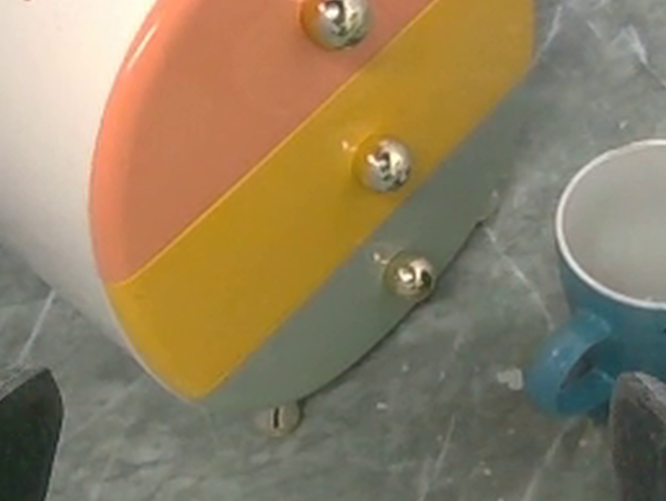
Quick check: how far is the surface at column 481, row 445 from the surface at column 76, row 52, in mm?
Around 257 millimetres.
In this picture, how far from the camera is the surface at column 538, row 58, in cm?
Looks like 59.6 centimetres.
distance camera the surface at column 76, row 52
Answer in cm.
The surface at column 76, row 52 sits about 31.4 centimetres away.
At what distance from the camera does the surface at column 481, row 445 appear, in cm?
Approximately 46.2 centimetres.
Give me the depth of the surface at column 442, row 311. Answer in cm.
Looks like 50.8 centimetres.
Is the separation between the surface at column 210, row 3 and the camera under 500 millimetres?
Yep.
